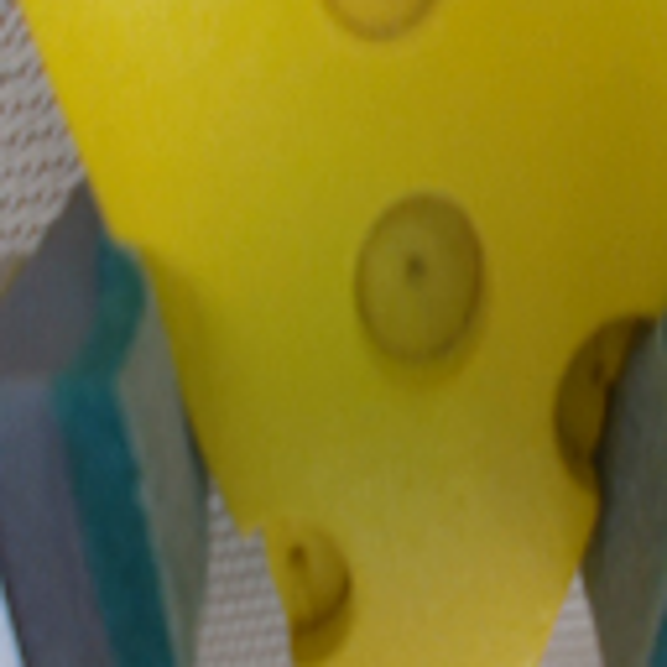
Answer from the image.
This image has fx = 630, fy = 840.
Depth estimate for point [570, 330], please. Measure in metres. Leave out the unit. 0.067
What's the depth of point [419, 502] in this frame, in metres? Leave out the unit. 0.079
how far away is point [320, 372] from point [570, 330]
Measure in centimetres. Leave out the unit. 2.7
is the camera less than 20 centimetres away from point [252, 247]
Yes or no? yes
